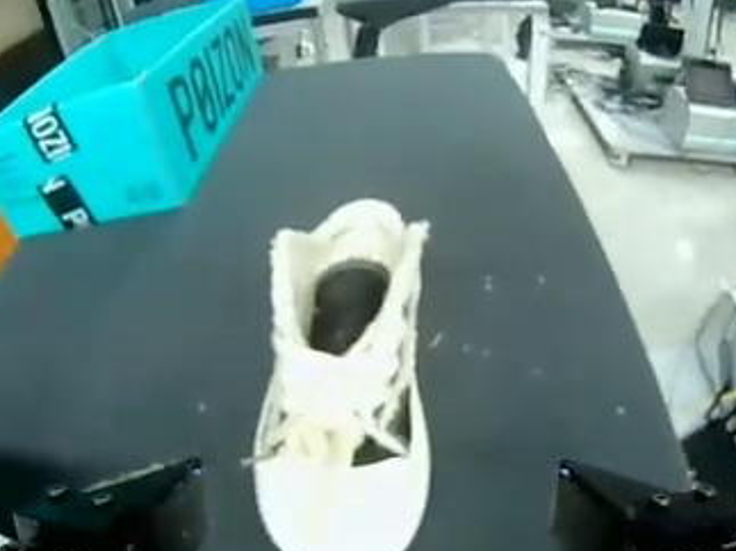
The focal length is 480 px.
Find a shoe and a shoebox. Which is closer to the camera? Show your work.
Shoe: at (342, 447), depth ≈ 22.1 cm
Shoebox: at (115, 140), depth ≈ 42.3 cm
Compare the depths: 22.1 < 42.3
Closer: shoe
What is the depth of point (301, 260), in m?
0.28
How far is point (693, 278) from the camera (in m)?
1.29
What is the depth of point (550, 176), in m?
0.47
